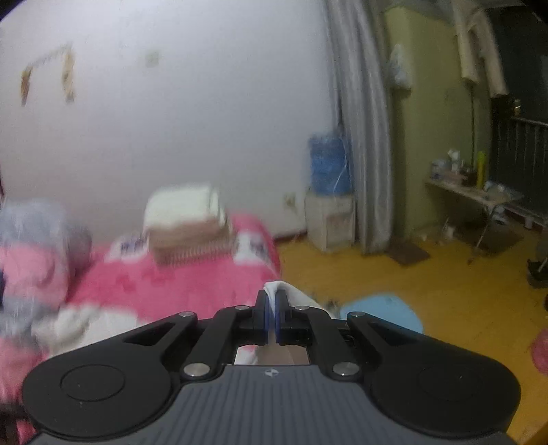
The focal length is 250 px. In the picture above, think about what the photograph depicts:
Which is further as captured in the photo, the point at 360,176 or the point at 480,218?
the point at 480,218

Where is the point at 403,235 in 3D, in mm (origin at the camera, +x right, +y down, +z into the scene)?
(903, -1, 1594)

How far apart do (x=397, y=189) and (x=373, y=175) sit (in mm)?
226

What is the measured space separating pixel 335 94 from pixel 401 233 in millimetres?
1021

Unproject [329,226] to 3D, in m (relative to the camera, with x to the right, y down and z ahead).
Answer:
(0.359, -0.062, 1.597)

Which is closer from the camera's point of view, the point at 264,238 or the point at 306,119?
the point at 264,238

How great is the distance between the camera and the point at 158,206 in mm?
707

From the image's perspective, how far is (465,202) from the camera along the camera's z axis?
1.577m

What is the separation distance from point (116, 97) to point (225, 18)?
2.699 ft

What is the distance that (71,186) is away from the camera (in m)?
1.276

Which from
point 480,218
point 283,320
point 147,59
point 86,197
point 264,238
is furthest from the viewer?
point 480,218

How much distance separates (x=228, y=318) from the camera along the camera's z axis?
8.7cm

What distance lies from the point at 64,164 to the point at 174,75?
0.926 meters

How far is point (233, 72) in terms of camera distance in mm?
1290

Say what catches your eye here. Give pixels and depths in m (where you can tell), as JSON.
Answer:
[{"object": "white garment", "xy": [279, 287]}, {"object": "yellow floor", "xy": [394, 277], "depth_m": 1.299}, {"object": "blue mat", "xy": [380, 310], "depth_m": 0.757}]

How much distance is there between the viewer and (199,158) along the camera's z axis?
4.806 feet

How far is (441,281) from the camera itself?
1.188 metres

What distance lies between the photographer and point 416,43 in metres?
1.048
